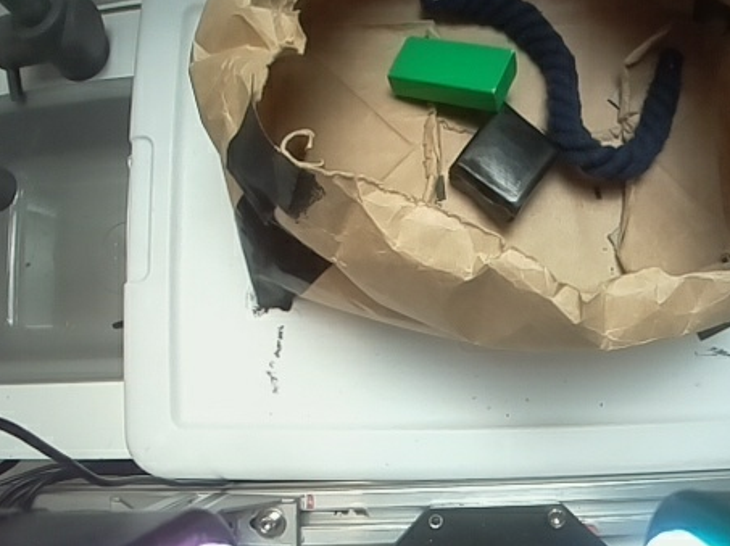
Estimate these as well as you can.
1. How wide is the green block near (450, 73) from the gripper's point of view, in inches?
1.3 inches
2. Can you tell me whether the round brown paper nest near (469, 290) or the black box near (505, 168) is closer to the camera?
The round brown paper nest
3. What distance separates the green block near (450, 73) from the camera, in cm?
26.9 centimetres
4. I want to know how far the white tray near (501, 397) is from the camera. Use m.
0.284 metres
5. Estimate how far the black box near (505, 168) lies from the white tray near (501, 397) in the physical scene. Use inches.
4.7 inches
